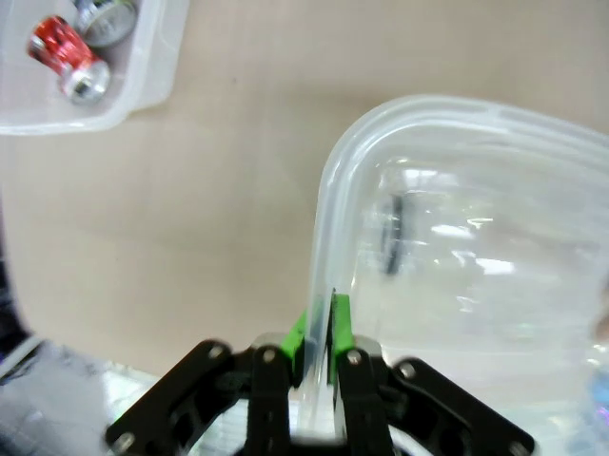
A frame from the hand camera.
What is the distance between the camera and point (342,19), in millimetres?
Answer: 249 millimetres
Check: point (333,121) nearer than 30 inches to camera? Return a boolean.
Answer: True
